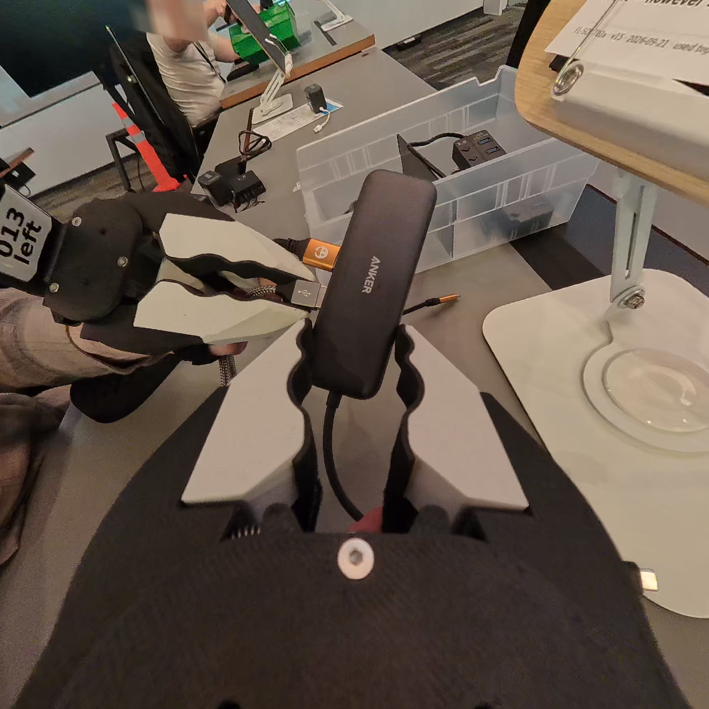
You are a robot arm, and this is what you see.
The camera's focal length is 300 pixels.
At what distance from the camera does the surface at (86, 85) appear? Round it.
344 centimetres
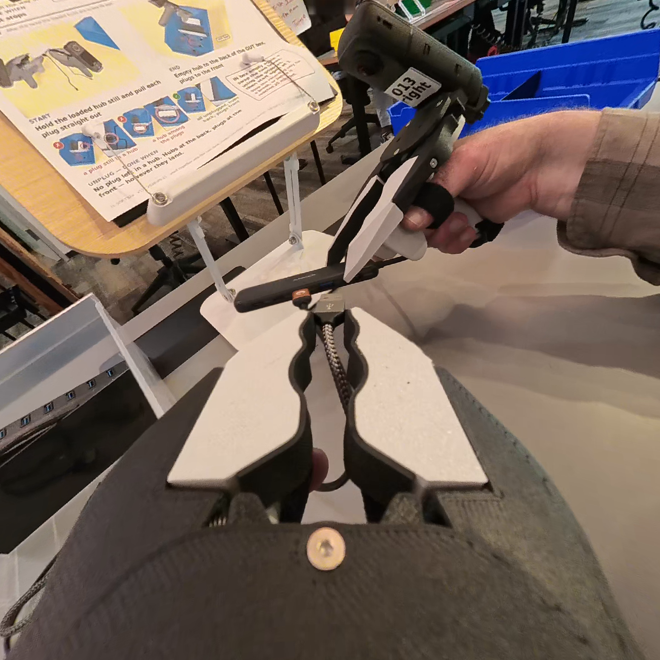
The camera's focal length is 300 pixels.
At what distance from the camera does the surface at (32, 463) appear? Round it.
25 centimetres
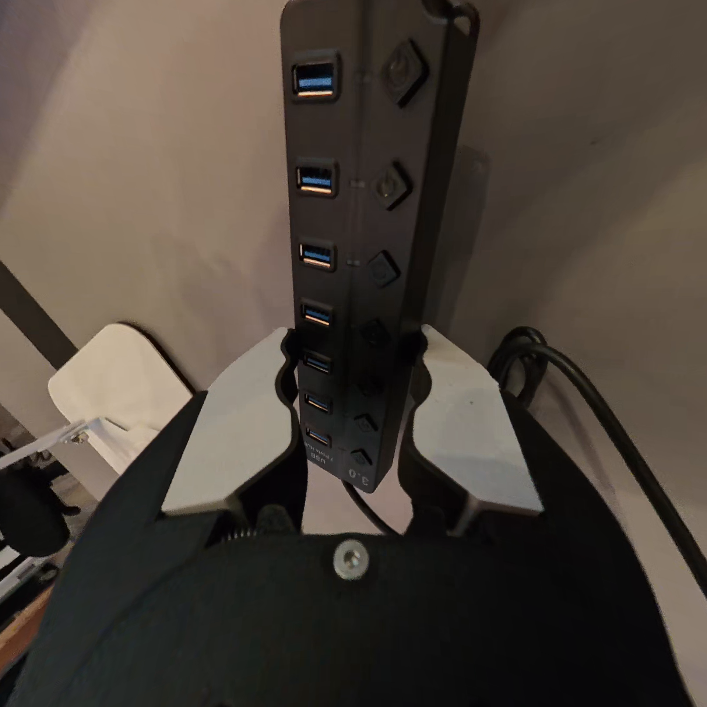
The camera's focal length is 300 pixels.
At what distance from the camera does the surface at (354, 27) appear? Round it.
6 centimetres
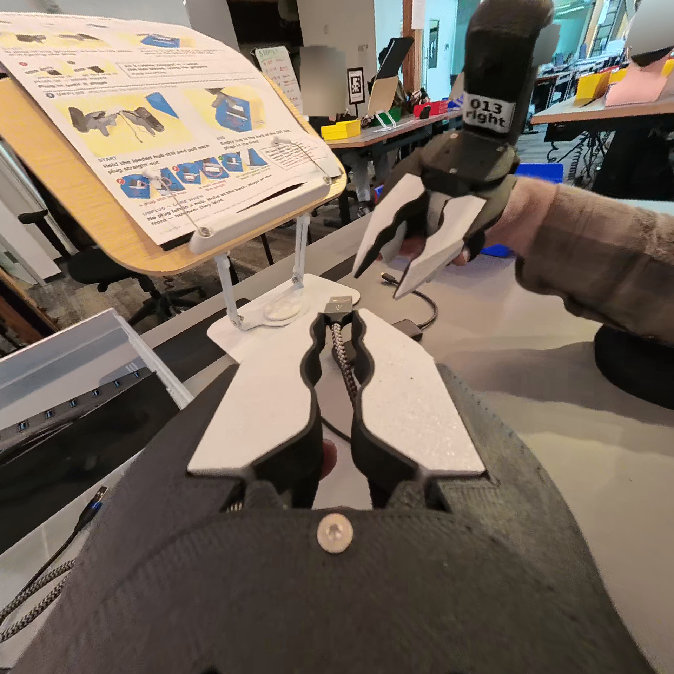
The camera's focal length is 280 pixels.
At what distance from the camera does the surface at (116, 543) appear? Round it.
5 centimetres
